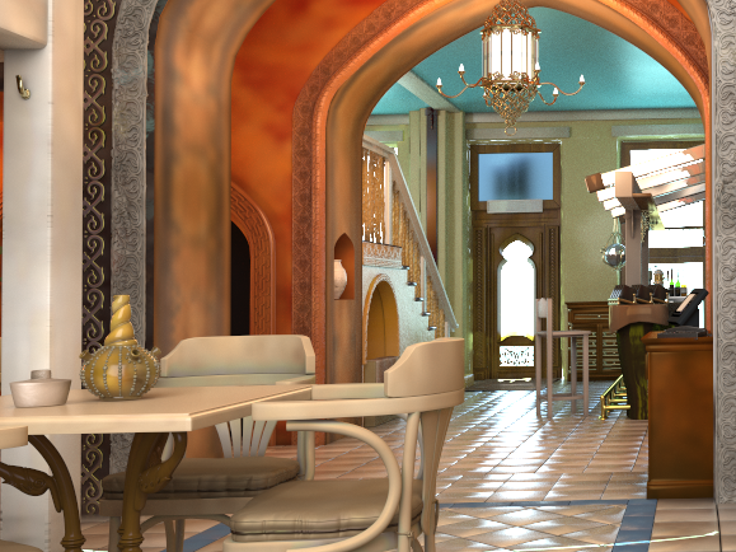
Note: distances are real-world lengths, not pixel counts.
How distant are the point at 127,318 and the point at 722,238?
12.8 feet

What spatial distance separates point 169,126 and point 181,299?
1154mm

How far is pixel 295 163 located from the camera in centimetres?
1078

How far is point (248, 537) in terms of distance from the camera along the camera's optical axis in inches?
137

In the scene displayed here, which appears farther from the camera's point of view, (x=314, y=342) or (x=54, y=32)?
(x=314, y=342)

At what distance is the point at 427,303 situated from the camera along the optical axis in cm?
1498

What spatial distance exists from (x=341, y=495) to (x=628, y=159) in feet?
48.3

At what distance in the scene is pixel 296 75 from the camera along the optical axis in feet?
35.5

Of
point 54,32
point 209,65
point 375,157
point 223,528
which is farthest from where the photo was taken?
point 375,157

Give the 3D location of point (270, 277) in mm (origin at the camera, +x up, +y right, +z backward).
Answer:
(-19, -844, -10811)

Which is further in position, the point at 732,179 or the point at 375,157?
the point at 375,157

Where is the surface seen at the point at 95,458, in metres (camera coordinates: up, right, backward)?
(-1.16, -1.62, -7.71)

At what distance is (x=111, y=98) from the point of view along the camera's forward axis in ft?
25.4

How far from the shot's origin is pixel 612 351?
16957 millimetres

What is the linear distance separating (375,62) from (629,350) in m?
3.92

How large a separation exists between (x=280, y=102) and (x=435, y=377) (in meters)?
7.68

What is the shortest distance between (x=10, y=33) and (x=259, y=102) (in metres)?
5.73

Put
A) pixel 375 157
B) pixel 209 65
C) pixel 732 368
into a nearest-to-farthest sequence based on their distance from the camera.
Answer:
pixel 732 368 < pixel 209 65 < pixel 375 157

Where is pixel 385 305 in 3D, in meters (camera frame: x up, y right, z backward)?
(-0.35, 0.24, -12.99)

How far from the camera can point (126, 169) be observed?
7.59 metres

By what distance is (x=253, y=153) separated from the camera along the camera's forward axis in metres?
10.9

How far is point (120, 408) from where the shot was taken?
11.5 feet
